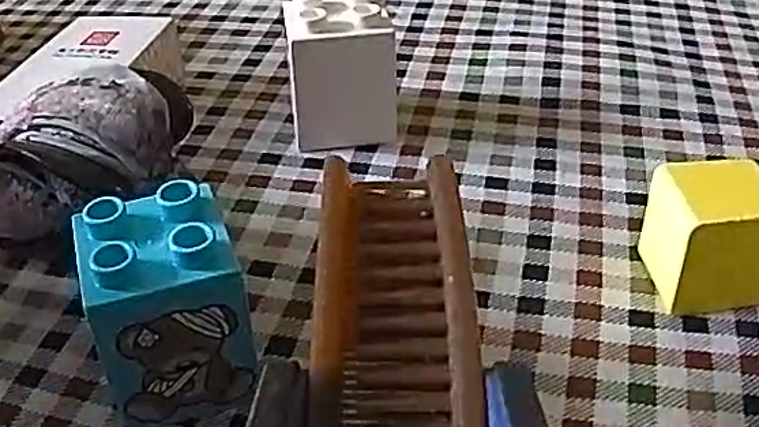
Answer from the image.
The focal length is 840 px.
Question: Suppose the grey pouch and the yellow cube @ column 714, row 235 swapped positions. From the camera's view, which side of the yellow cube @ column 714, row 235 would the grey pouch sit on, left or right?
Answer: right

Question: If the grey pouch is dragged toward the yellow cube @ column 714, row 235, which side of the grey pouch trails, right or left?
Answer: left

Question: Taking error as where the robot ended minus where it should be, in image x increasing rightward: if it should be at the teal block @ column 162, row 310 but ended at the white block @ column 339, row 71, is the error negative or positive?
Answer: positive

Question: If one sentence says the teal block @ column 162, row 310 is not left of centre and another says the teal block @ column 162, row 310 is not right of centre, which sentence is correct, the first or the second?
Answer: the second

